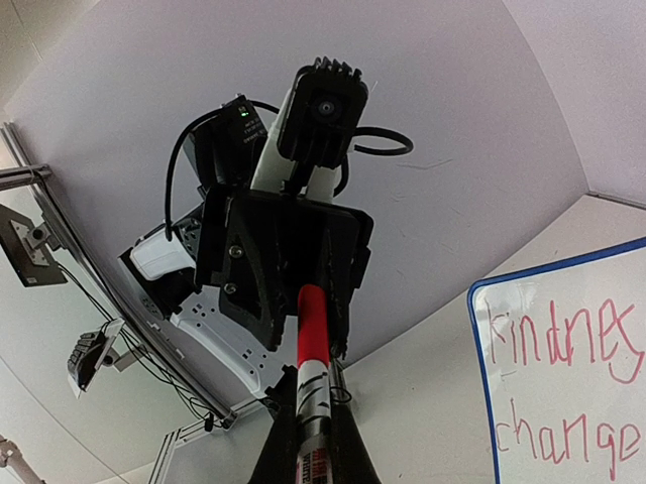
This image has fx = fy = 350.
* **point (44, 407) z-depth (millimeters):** 1124
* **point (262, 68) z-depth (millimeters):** 584
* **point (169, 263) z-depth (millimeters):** 413
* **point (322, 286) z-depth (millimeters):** 149
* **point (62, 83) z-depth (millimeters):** 550
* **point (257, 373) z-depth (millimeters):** 507
